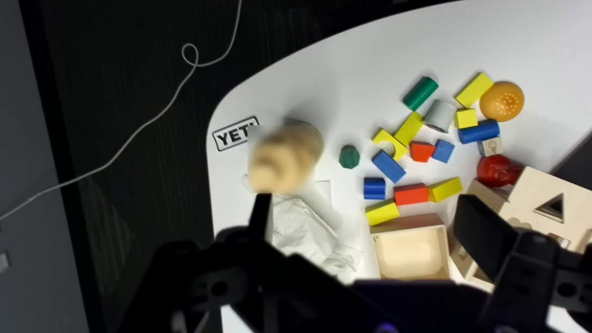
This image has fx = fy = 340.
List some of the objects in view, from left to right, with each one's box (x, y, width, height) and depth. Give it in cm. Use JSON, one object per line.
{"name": "beige cylindrical object", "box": [247, 123, 76, 71], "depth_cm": 47.2}
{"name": "white crumpled tissue", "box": [272, 196, 91, 87], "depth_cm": 64.5}
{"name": "blue block", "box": [364, 178, 22, 22], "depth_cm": 63.7}
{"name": "yellow block", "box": [365, 198, 35, 28], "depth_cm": 64.7}
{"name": "wooden shape sorter box", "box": [370, 214, 80, 66], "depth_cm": 66.8}
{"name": "blue block", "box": [372, 150, 34, 33], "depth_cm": 62.9}
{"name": "yellow block", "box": [372, 129, 36, 32], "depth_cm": 62.2}
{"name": "red block", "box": [394, 184, 35, 22], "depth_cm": 63.1}
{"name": "yellow block", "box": [394, 111, 29, 35], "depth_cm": 62.1}
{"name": "green cylinder block", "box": [403, 76, 35, 35], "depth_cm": 59.5}
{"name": "red block", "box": [409, 142, 26, 21], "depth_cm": 61.6}
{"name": "blue block", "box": [432, 140, 23, 23], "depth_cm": 61.5}
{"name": "wooden shape sorter box", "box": [451, 167, 141, 123], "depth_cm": 49.9}
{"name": "yellow block", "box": [454, 109, 24, 20], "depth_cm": 59.0}
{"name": "yellow block", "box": [455, 73, 39, 35], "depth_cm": 59.0}
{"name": "blue block", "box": [458, 119, 42, 25], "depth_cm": 58.6}
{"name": "red toy", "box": [477, 155, 47, 32], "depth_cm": 57.7}

